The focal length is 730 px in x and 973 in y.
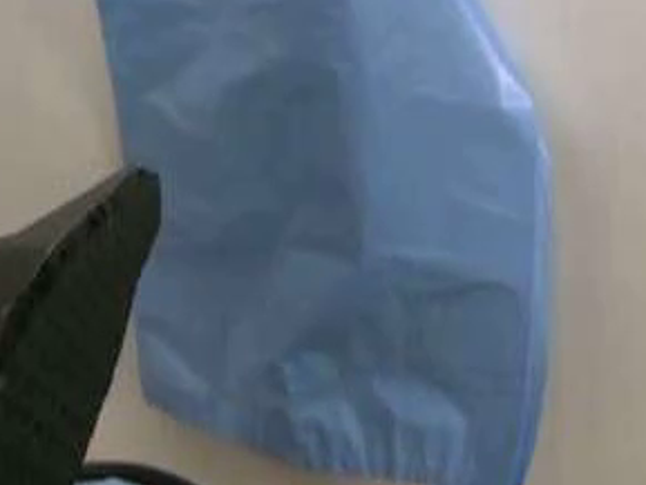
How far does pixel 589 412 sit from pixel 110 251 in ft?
1.689

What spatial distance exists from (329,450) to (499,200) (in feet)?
0.643

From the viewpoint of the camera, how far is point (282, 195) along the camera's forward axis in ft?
1.741

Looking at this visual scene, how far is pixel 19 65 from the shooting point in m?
0.618

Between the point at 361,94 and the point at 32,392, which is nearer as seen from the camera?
the point at 32,392

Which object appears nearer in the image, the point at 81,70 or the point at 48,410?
the point at 48,410

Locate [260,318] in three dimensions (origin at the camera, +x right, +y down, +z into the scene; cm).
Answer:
(-4.6, 4.3, 56.6)

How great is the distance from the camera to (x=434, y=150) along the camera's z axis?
1.560 ft

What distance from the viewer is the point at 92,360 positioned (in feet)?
0.333

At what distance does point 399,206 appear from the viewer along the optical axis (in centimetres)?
48.6

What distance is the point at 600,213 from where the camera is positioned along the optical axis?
0.507 metres

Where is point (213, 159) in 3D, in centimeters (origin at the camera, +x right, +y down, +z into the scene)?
(-8.1, -4.8, 55.6)

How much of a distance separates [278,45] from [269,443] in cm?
23.0

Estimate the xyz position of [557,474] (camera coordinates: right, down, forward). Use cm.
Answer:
(18.9, 13.9, 57.5)

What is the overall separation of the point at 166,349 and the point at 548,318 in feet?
1.027

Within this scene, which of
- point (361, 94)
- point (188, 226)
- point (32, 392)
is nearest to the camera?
point (32, 392)

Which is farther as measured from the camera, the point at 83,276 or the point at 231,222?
the point at 231,222

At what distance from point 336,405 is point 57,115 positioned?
296 millimetres

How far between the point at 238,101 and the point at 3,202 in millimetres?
261

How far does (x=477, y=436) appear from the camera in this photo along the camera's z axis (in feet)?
1.717

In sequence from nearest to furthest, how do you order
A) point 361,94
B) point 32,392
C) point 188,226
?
point 32,392 < point 361,94 < point 188,226

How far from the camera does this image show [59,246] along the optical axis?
0.309 feet

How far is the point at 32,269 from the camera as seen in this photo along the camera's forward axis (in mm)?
90
